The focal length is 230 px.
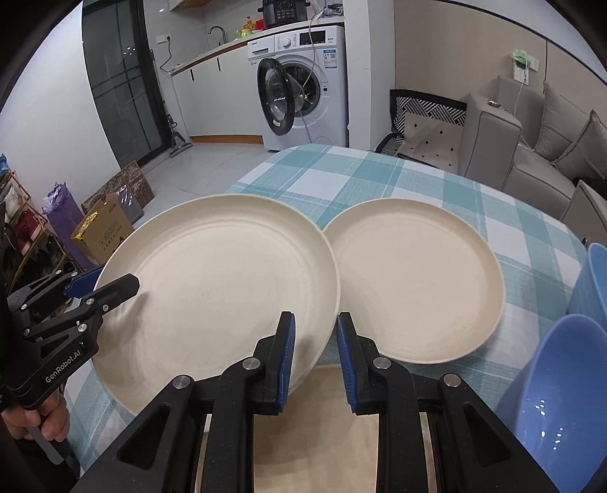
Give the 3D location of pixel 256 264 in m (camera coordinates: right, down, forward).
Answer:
(-0.044, 0.002, 0.172)

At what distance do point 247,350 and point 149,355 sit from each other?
81 mm

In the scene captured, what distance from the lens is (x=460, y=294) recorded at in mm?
197

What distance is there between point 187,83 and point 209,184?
1227mm

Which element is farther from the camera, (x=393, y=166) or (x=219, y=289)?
(x=393, y=166)

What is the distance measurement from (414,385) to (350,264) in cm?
17.3

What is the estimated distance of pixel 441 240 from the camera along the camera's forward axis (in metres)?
0.24

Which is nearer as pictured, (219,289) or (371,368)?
(371,368)

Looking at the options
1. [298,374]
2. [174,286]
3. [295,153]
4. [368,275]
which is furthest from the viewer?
[295,153]

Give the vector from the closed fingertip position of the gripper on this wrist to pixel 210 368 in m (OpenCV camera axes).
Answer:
(-0.068, 0.032, 0.000)

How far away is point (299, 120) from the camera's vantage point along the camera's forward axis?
1201 mm

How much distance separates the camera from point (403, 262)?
0.763 ft

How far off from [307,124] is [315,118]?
0.236 feet

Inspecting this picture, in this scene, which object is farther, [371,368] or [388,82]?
[388,82]

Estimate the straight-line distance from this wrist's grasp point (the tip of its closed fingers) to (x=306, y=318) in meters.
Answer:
0.01

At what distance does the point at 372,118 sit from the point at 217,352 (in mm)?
1310

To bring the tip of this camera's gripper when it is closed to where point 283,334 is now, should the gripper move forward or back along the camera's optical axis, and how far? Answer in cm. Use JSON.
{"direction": "back", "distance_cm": 3.8}

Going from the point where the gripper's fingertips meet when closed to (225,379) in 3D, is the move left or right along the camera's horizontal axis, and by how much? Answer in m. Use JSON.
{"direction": "left", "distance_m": 0.030}

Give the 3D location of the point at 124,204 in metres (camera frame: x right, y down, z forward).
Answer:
(-1.209, -0.373, 1.080)

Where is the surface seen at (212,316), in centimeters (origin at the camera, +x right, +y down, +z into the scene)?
(-7.2, 3.8, 15.1)

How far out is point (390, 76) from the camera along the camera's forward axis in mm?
1078

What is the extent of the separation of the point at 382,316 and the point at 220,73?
197.1cm

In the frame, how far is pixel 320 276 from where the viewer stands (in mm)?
151

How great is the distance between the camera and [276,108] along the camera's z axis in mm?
1146

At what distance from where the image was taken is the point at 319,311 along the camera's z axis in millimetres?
136

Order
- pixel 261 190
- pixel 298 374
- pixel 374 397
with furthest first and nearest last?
1. pixel 261 190
2. pixel 298 374
3. pixel 374 397

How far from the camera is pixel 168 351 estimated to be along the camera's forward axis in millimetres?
135
